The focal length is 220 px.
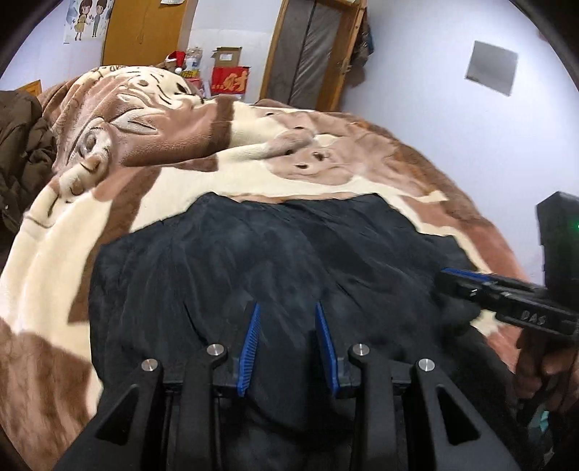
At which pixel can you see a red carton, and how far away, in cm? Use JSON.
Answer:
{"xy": [230, 80], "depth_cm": 185.2}

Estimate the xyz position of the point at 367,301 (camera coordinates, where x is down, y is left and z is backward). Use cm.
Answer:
(4.1, -6.3, -16.2)

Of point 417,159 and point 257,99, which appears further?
point 257,99

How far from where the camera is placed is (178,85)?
48.9 centimetres

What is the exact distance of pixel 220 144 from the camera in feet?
1.526

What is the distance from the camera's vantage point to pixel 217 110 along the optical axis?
1.634ft

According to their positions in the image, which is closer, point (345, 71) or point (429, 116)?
point (429, 116)

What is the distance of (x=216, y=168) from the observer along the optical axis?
0.425m

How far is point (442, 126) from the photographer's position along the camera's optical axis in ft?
3.656

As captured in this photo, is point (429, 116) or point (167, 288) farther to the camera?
point (429, 116)

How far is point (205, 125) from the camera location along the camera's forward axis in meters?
0.448

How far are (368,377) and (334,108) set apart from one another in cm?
235.0

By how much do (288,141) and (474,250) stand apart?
21.22 inches

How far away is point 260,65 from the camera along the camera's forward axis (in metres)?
1.901

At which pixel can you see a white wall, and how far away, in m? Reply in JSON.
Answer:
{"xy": [452, 127], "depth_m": 1.031}

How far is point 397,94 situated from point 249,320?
221.0cm

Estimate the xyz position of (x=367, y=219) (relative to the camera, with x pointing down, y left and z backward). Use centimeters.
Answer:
(-3.4, -9.4, -24.4)

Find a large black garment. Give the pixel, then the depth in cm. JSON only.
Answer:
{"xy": [275, 254], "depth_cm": 18.1}

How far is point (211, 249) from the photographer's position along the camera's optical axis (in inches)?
6.72

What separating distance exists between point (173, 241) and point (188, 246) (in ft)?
0.057
